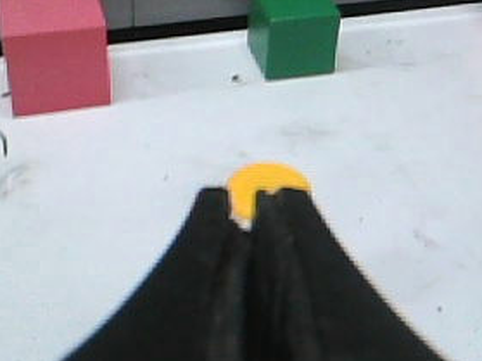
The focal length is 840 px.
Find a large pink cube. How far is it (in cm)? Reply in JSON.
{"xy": [50, 21], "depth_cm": 49.3}
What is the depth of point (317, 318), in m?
0.083
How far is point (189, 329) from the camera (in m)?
0.080
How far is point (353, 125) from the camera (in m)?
0.523
